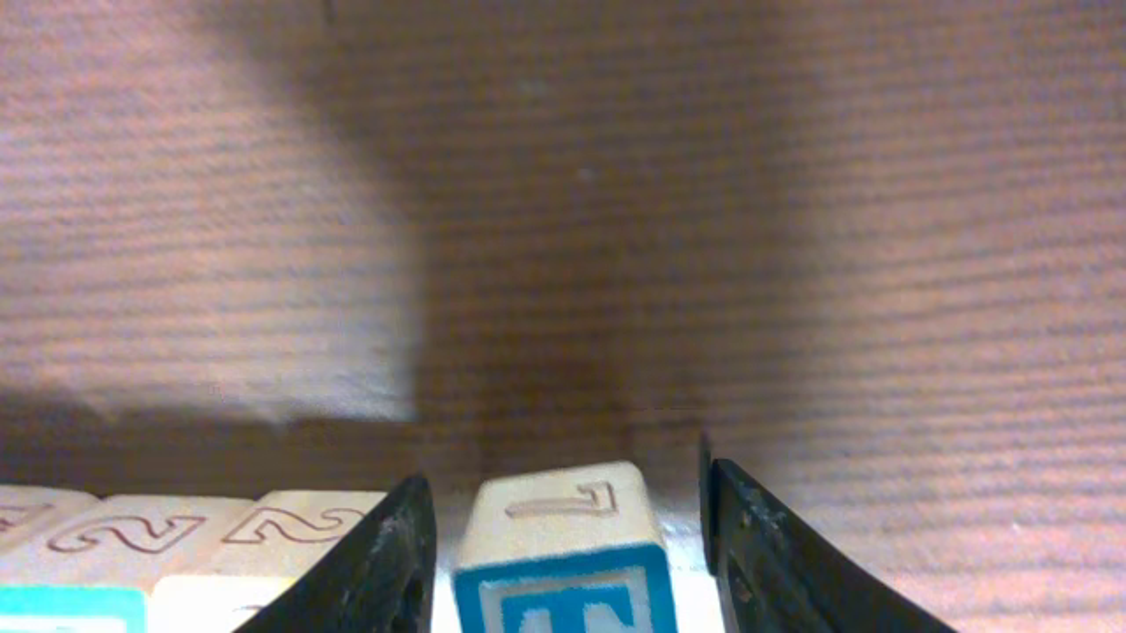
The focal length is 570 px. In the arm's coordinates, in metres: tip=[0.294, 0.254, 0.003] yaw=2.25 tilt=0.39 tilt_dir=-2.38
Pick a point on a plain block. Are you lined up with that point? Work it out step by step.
Plain block: at (37, 507)
Where the gripper would land: (556, 522)
Offset right in the picture ≈ -0.092 m
Offset up in the picture ≈ -0.001 m
Picture right, in the arm's axes = (cos(yaw), sin(yaw)) = (cos(2.25), sin(2.25)) = (-0.628, 0.778)
Picture up, in the arm's axes = (-sin(yaw), cos(yaw)) = (-0.778, -0.628)
Move = offset right * picture right + offset up * picture up = -0.092 * (-0.628, 0.778) + (-0.001) * (-0.778, -0.628) = (0.059, -0.071) m
New position = tip + move = (0.294, 0.254) + (0.059, -0.071) = (0.353, 0.183) m
Distance to move = sqrt(0.059^2 + (-0.071)^2) = 0.092 m
Lined up (within 0.02 m)? 0.092 >= 0.02, so no
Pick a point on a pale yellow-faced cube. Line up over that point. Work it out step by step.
Pale yellow-faced cube: at (294, 524)
Where the gripper would land: (556, 522)
Offset right in the picture ≈ -0.044 m
Offset up in the picture ≈ -0.002 m
Picture right, in the arm's axes = (cos(yaw), sin(yaw)) = (cos(2.25), sin(2.25)) = (-0.628, 0.778)
Picture up, in the arm's axes = (-sin(yaw), cos(yaw)) = (-0.778, -0.628)
Move = offset right * picture right + offset up * picture up = -0.044 * (-0.628, 0.778) + (-0.002) * (-0.778, -0.628) = (0.029, -0.033) m
New position = tip + move = (0.294, 0.254) + (0.029, -0.033) = (0.323, 0.221) m
Distance to move = sqrt(0.029^2 + (-0.033)^2) = 0.044 m
Lined up already (within 0.02 m)? 0.044 >= 0.02, so no
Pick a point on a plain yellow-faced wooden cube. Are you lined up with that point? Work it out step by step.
Plain yellow-faced wooden cube: at (83, 570)
Where the gripper would land: (556, 522)
Offset right in the picture ≈ -0.069 m
Offset up in the picture ≈ -0.003 m
Picture right, in the arm's axes = (cos(yaw), sin(yaw)) = (cos(2.25), sin(2.25)) = (-0.628, 0.778)
Picture up, in the arm's axes = (-sin(yaw), cos(yaw)) = (-0.778, -0.628)
Move = offset right * picture right + offset up * picture up = -0.069 * (-0.628, 0.778) + (-0.003) * (-0.778, -0.628) = (0.046, -0.052) m
New position = tip + move = (0.294, 0.254) + (0.046, -0.052) = (0.340, 0.202) m
Distance to move = sqrt(0.046^2 + (-0.052)^2) = 0.069 m
Lined up (within 0.02 m)? 0.069 >= 0.02, so no
